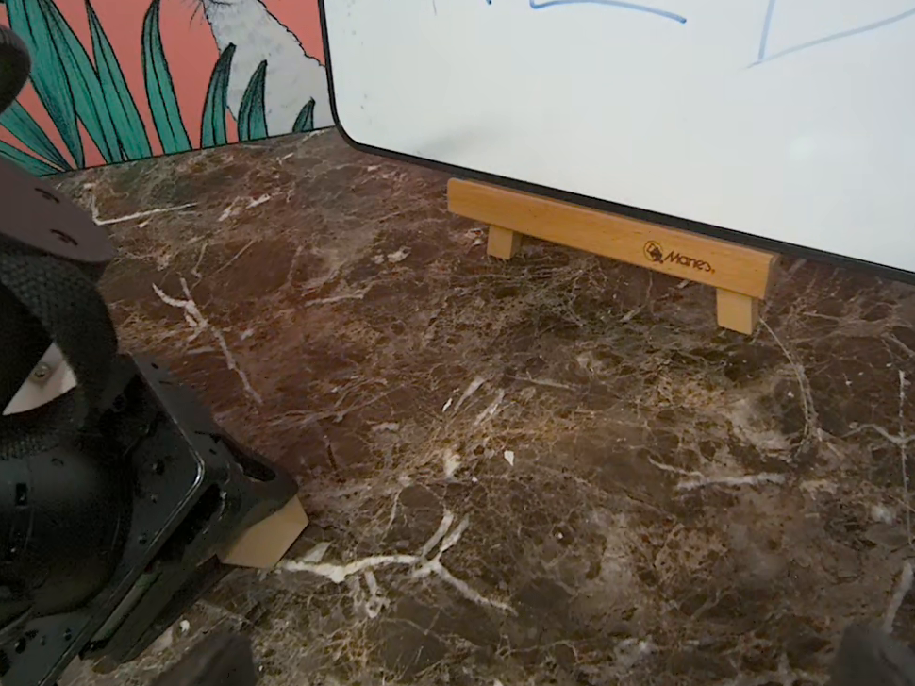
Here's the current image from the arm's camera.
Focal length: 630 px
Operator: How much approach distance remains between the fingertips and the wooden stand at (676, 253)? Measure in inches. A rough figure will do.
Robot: 9
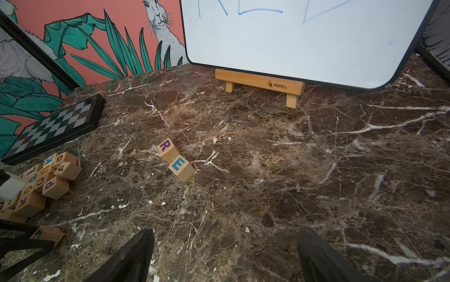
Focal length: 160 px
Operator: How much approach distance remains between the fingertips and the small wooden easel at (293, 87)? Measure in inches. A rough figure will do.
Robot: 9
